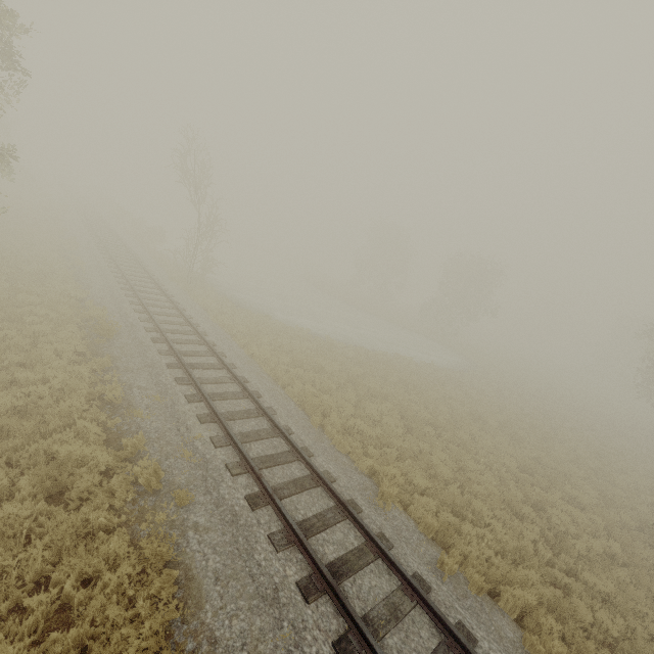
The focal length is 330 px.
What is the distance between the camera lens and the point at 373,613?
5613 mm

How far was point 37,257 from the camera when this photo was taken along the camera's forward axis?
16.9 m

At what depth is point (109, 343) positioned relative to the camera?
37.3 ft

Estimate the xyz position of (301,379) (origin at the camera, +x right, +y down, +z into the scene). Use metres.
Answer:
(-1.14, 2.40, 14.94)

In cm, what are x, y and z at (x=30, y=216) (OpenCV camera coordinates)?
(-2235, -835, 2462)

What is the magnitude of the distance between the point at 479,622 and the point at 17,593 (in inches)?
309

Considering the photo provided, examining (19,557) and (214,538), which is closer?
(19,557)

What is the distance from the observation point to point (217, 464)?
7.62 metres

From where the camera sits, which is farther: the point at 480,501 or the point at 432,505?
the point at 480,501

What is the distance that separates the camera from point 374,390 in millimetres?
15734

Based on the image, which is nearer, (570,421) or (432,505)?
(432,505)

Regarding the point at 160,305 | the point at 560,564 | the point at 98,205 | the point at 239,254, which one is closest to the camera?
the point at 560,564

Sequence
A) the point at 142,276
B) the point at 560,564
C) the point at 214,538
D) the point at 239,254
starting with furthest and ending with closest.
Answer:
the point at 239,254 > the point at 142,276 > the point at 560,564 > the point at 214,538

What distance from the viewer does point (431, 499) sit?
9.59m

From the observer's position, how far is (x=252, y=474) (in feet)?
24.9

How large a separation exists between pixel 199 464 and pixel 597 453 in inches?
878

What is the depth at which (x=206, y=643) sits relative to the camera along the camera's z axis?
470cm
